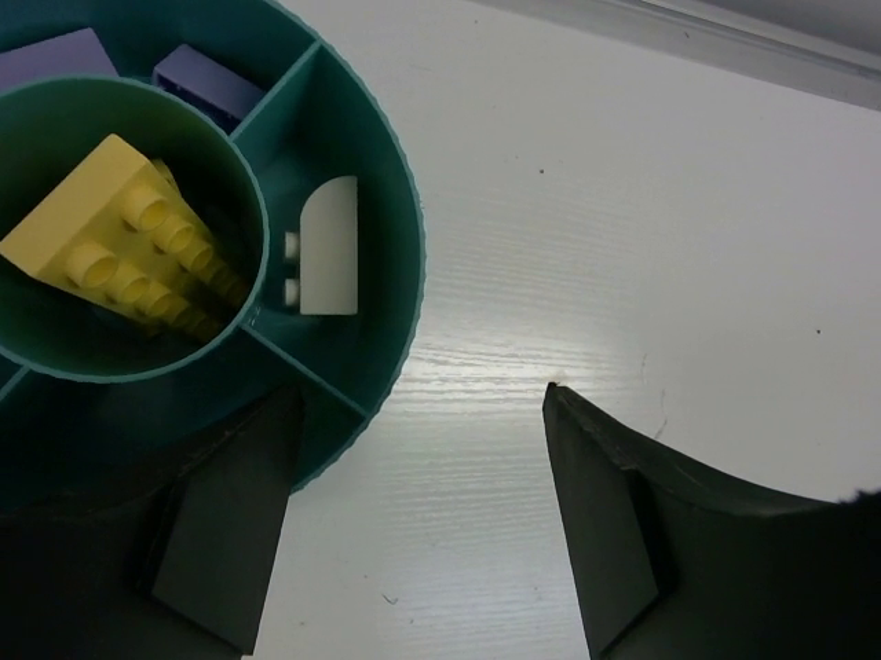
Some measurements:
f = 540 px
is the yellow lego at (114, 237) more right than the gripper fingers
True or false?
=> False
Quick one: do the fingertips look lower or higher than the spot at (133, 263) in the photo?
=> In the photo, the fingertips appear lower than the spot at (133, 263).
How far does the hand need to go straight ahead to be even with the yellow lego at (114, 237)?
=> About 0.8 cm, forward only.
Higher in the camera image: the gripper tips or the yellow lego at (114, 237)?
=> In the camera image, the yellow lego at (114, 237) appears higher than the gripper tips.
